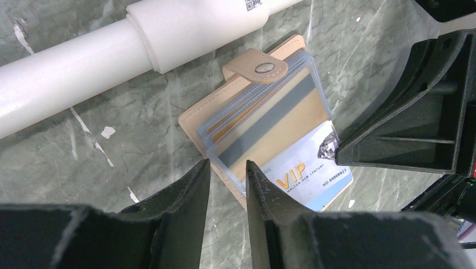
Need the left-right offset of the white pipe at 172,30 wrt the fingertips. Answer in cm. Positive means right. -2.4
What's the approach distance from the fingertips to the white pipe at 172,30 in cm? 2.5
